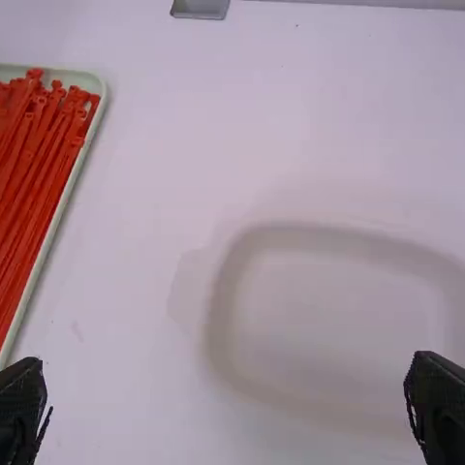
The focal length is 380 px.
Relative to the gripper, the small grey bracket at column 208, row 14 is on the left.
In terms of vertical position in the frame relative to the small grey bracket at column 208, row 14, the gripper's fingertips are further down.
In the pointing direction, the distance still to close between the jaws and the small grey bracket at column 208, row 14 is 16 in.
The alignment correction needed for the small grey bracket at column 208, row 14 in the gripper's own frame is 1 in left and 4 in up.
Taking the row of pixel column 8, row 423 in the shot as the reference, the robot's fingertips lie above it.
